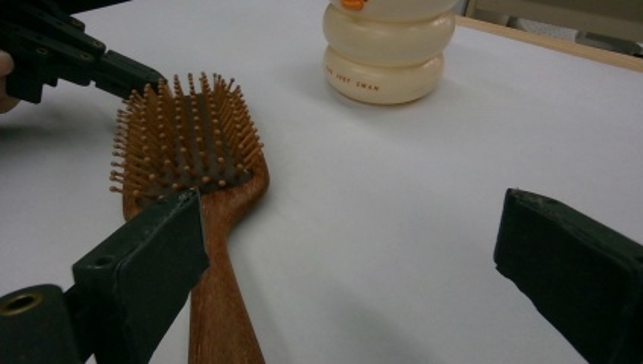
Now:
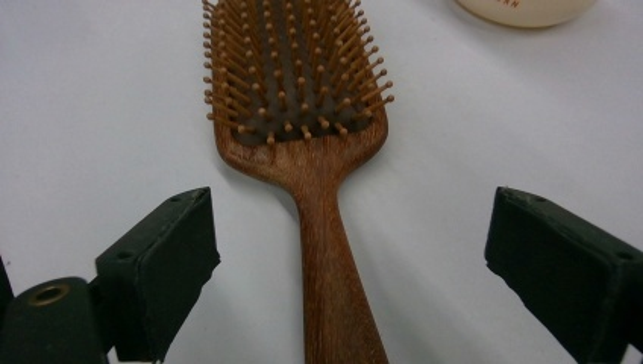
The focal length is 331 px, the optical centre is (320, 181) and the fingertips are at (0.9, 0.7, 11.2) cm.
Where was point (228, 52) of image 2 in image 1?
[134, 141]
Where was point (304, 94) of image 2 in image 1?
[192, 162]
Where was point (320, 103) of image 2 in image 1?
[207, 167]
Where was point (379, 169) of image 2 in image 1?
[268, 215]
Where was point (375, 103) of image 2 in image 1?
[252, 160]
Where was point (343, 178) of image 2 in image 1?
[233, 224]
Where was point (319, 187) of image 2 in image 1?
[207, 230]
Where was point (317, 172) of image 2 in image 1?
[206, 219]
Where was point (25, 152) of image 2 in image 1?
out of view
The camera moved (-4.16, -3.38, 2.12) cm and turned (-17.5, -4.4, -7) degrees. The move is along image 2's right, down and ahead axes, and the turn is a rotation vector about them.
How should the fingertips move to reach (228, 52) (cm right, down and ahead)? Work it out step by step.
In image 1: (134, 141)
Lens distortion: small
Without the rotation = (134, 141) rotated by (17.5, 4.4, 7) degrees = (163, 12)
Shift in x = 163 − 228 = -65 px
Pixels from centre = 163 − 320 = -157 px
Depth = (focal length × move right − pixels from centre × move ahead) / shift = (331 × (-4.16) − (-157) × 2.12) / (-65) = (-1376.96 − (-332.84)) / (-65) = -1044.12 / (-65) = 16.1 cm
Right of the camera = (x − centre x) × depth / focal length = (228 − 320) × 16.1 / 331 = -4.5 cm
Down from the camera = (y − centre y) × depth / focal length = (52 − 181) × 16.1 / 331 = -6.3 cm
Offset = (right, down, depth) − fingertips = (-4.5, -6.3, 16.1) − (0.9, 0.7, 11.2) = (-5.4, -7.0, 4.9) cm
Is that point where the fingertips would close? no
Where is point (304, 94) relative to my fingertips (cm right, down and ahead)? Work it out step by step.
In image 1: (192, 162)
Lens distortion: small
Without the rotation = (192, 162) rotated by (17.5, 4.4, 7) degrees = (222, 42)
Shift in x = 222 − 304 = -82 px
Pixels from centre = 222 − 320 = -98 px
Depth = (focal length × move right − pixels from centre × move ahead) / shift = (331 × (-4.16) − (-98) × 2.12) / (-82) = (-1376.96 − (-207.76)) / (-82) = -1169.2 / (-82) = 14.3 cm
Right of the camera = (x − centre x) × depth / focal length = (304 − 320) × 14.3 / 331 = -0.7 cm
Down from the camera = (y − centre y) × depth / focal length = (94 − 181) × 14.3 / 331 = -3.8 cm
Offset = (right, down, depth) − fingertips = (-0.7, -3.8, 14.3) − (0.9, 0.7, 11.2) = (-1.6, -4.5, 3.1) cm
Is that point where the fingertips would close? no
